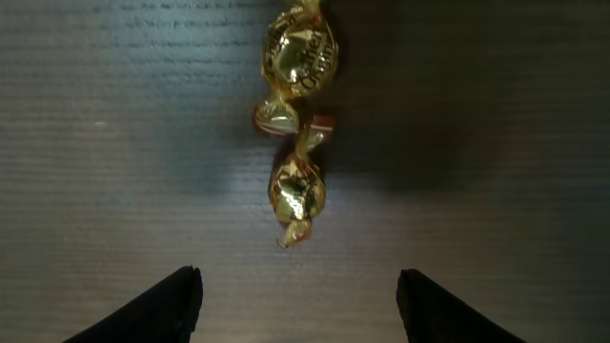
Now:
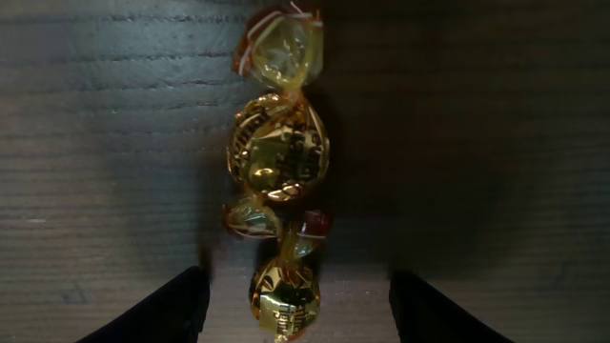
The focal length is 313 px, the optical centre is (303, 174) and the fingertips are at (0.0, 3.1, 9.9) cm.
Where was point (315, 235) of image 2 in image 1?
[324, 126]
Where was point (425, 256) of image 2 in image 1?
[411, 167]
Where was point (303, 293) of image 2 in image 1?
[313, 180]
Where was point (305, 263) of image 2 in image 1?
[314, 162]
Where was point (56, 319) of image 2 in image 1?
[102, 221]
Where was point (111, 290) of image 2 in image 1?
[151, 193]
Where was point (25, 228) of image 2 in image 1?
[90, 130]
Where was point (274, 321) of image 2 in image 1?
[288, 206]
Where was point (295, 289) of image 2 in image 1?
[307, 176]
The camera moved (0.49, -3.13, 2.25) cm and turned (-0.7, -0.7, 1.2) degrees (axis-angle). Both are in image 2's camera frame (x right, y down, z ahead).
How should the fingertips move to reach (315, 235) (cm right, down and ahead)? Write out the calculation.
Match in image 1: (324, 126)
Lens distortion: small
Corrected for the turn = (324, 126) rotated by (0.7, 0.7, -1.2) degrees = (327, 122)
Parallax in y = 122 - 235 = -113 px
Pixels from centre = 122 - 174 = -52 px
Depth = (focal length * move down - pixels from centre * move ahead) / parallax = (313 * (-3.13) - (-52) * 2.25) / (-113) = (-979.69 - (-117)) / (-113) = -862.69 / (-113) = 7.6 cm
Right of the camera = (x - centre x) * depth / focal length = (315 - 303) * 7.6 / 313 = 0.3 cm
Down from the camera = (y - centre y) * depth / focal length = (235 - 174) * 7.6 / 313 = 1.5 cm
From the fingertips = (right, down, depth) - fingertips = (0.3, 1.5, 7.6) - (0.0, 3.1, 9.9) = (0.3, -1.6, -2.3) cm
Between the fingers? no
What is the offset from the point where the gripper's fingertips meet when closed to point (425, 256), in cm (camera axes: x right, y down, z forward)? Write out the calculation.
Match in image 1: (411, 167)
Lens distortion: small
Corrected for the turn = (411, 167) rotated by (0.7, 0.7, -1.2) degrees = (415, 161)
Parallax in y = 161 - 256 = -95 px
Pixels from centre = 161 - 174 = -13 px
Depth = (focal length * move down - pixels from centre * move ahead) / parallax = (313 * (-3.13) - (-13) * 2.25) / (-95) = (-979.69 - (-29.25)) / (-95) = -950.44 / (-95) = 10.0 cm
Right of the camera = (x - centre x) * depth / focal length = (425 - 303) * 10.0 / 313 = 3.9 cm
Down from the camera = (y - centre y) * depth / focal length = (256 - 174) * 10.0 / 313 = 2.6 cm
From the fingertips = (right, down, depth) - fingertips = (3.9, 2.6, 10.0) - (0.0, 3.1, 9.9) = (3.9, -0.5, 0.1) cm
Between the fingers? maybe
